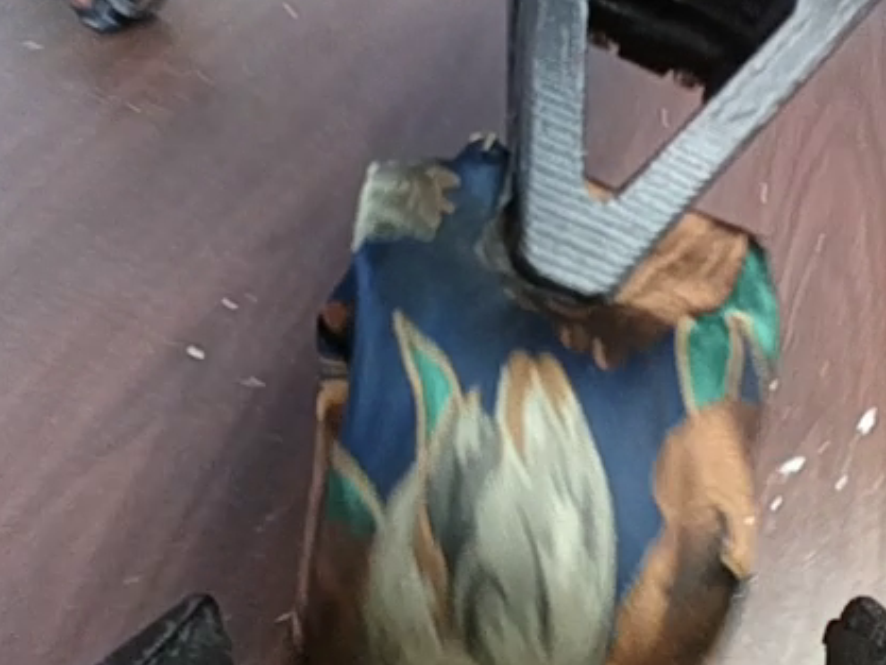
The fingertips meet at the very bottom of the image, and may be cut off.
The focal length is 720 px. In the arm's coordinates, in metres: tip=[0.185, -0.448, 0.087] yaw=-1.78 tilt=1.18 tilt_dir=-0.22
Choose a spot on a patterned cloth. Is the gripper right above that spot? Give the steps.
Patterned cloth: pixel (530, 532)
Going straight down, the gripper lands at: (529, 649)
Offset right in the picture ≈ -0.001 m
Offset up in the picture ≈ 0.005 m
Picture right, in the arm's axes = (cos(yaw), sin(yaw)) = (cos(-1.78), sin(-1.78)) = (-0.208, -0.978)
Picture up, in the arm's axes = (-sin(yaw), cos(yaw)) = (0.978, -0.208)
Move = offset right · picture right + offset up · picture up = -0.001 · (-0.208, -0.978) + 0.005 · (0.978, -0.208) = (0.005, 0.000) m
Target = tip + move = (0.185, -0.448) + (0.005, 0.000) = (0.190, -0.448) m
Distance to move = √(0.005² + 0.000²) = 0.005 m
Lined up (within 0.02 m)? 0.005 < 0.02, so yes
